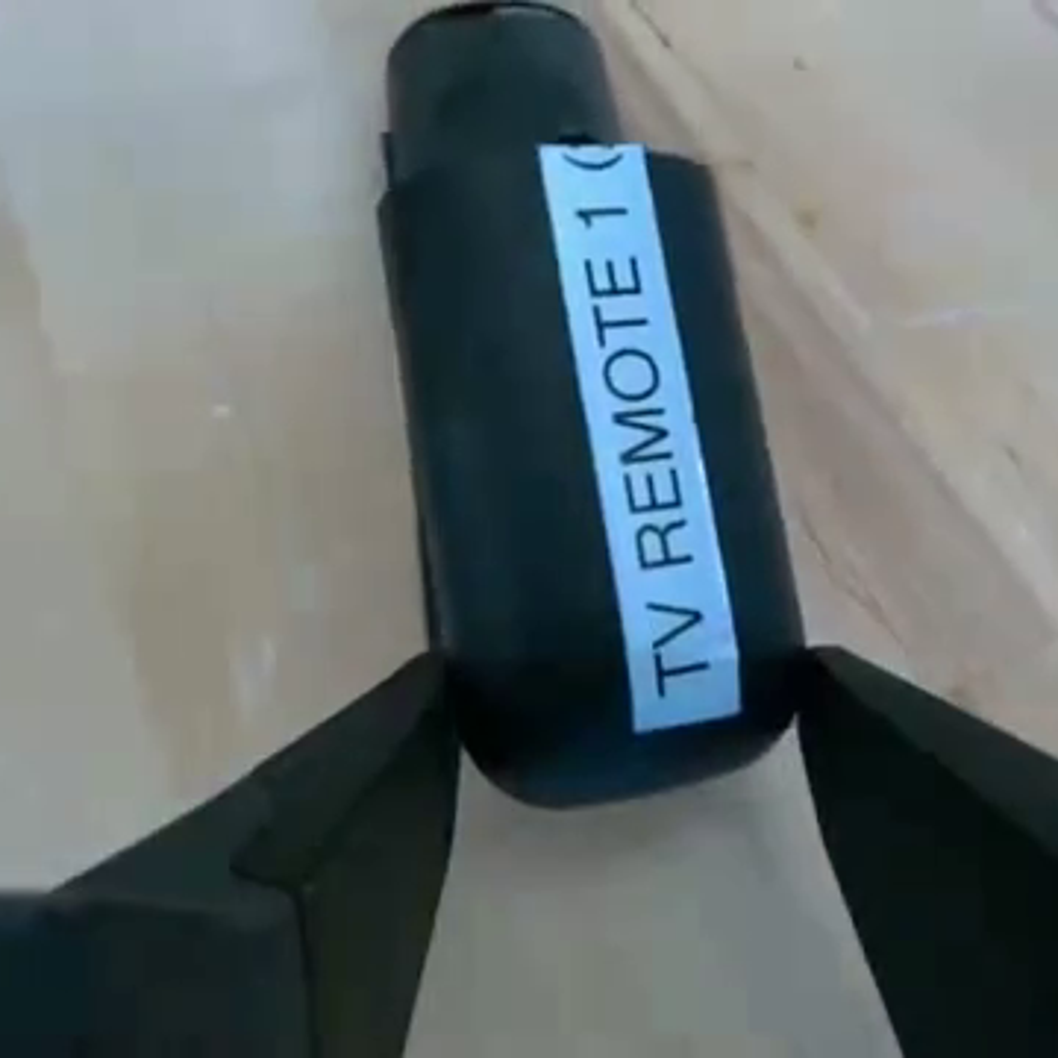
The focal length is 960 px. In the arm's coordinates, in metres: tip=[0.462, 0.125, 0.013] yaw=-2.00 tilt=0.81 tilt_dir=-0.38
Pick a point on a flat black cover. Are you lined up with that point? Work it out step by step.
Flat black cover: at (589, 415)
Spot straight below the gripper: (642, 692)
Gap right in the image ≈ -0.006 m
Gap up in the image ≈ 0.023 m
Image right, in the arm's axes = (cos(yaw), sin(yaw)) = (cos(-2.00), sin(-2.00)) = (-0.416, -0.909)
Image up, in the arm's axes = (-sin(yaw), cos(yaw)) = (0.909, -0.416)
Move = gap right * image right + gap up * image up = -0.006 * (-0.416, -0.909) + 0.023 * (0.909, -0.416) = (0.023, -0.004) m
Goal = tip + move = (0.462, 0.125) + (0.023, -0.004) = (0.485, 0.121) m
Length of the move = sqrt(0.023^2 + (-0.004)^2) = 0.023 m
Lined up (within 0.02 m)? 0.023 >= 0.02, so no
